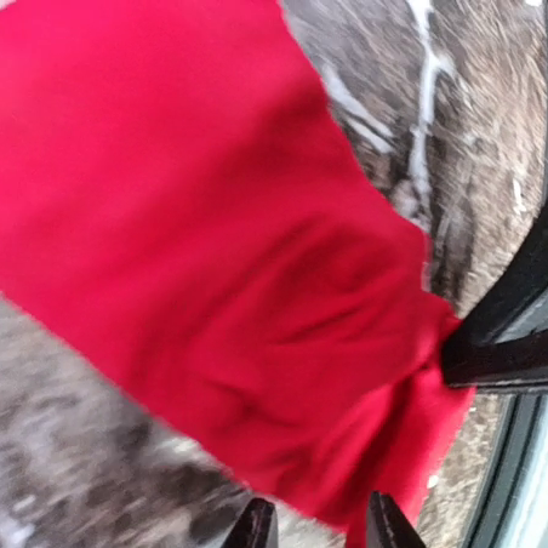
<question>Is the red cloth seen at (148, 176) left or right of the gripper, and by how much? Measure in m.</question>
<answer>Left 0.034m</answer>
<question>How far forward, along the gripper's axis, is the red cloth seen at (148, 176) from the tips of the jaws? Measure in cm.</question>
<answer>1.7cm</answer>
